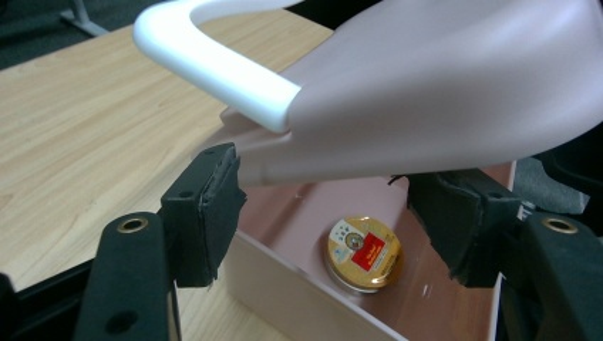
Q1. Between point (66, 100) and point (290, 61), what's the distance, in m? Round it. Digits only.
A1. 0.31

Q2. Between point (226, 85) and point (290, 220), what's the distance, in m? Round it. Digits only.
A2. 0.22

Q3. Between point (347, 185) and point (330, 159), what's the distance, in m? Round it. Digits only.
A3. 0.27

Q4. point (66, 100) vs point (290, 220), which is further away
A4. point (66, 100)

